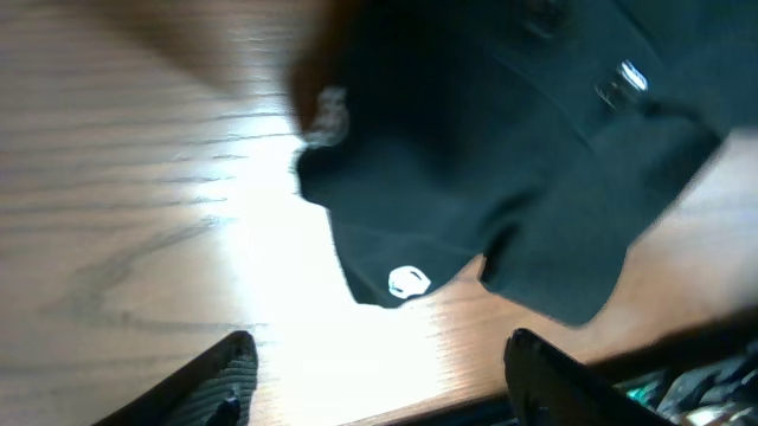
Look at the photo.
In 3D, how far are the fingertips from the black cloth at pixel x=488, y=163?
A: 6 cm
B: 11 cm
A
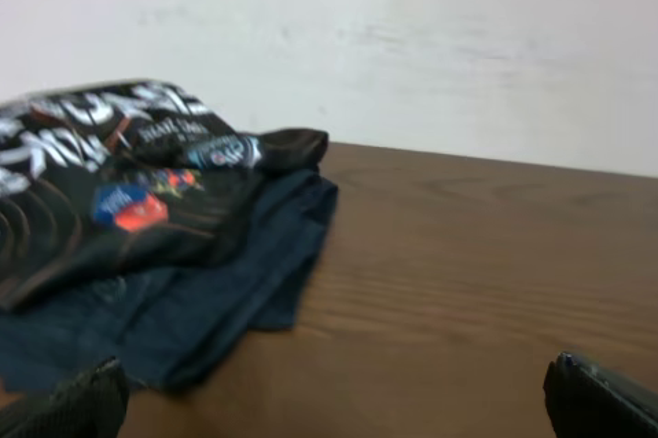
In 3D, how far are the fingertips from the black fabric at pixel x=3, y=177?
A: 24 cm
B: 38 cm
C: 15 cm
A
